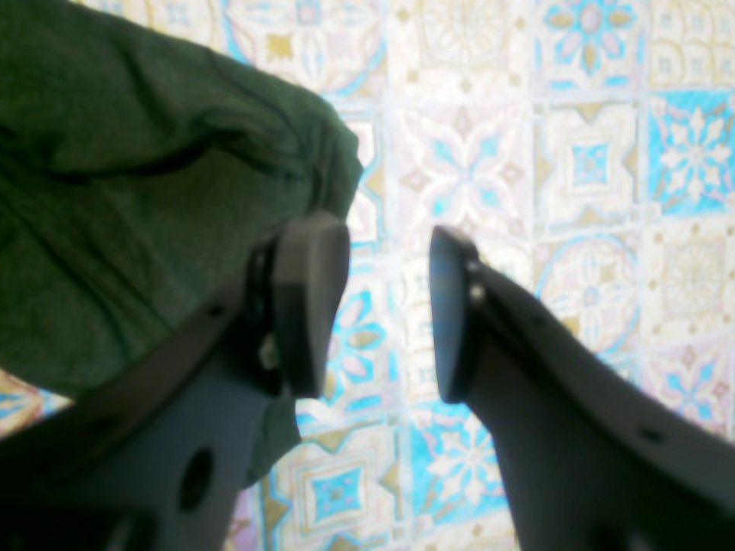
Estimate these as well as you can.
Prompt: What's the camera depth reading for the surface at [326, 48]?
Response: 0.22 m

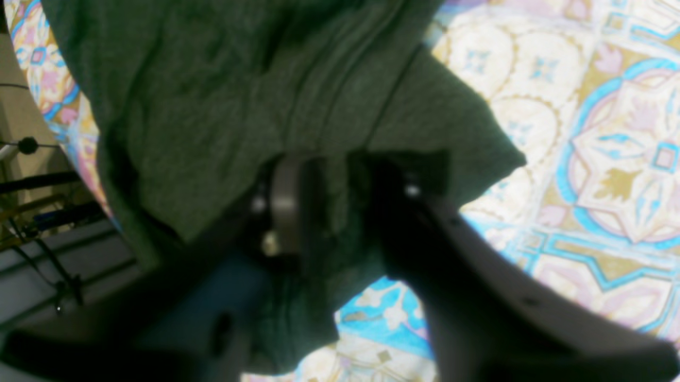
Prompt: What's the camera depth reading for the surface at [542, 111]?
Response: 0.13 m

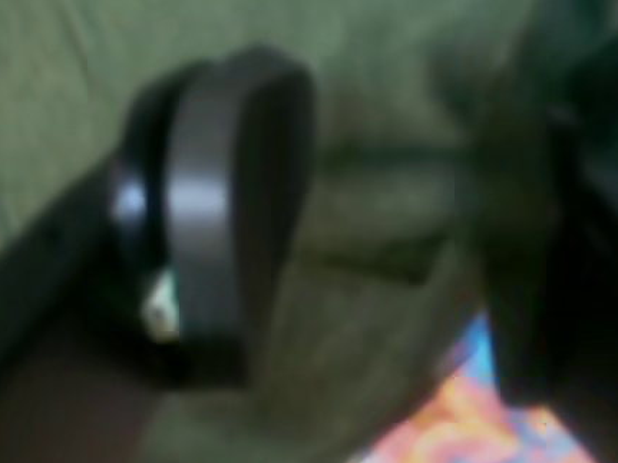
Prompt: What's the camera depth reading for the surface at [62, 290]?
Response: 0.08 m

